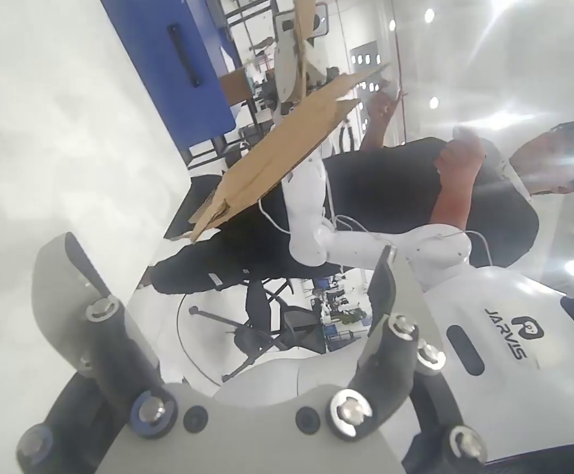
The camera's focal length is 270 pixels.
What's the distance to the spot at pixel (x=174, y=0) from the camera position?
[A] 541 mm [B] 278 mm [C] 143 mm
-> [A] 541 mm
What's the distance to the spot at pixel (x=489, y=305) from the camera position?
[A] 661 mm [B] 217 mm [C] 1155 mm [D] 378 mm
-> [D] 378 mm
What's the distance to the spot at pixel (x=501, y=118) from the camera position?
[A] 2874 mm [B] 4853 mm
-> [B] 4853 mm
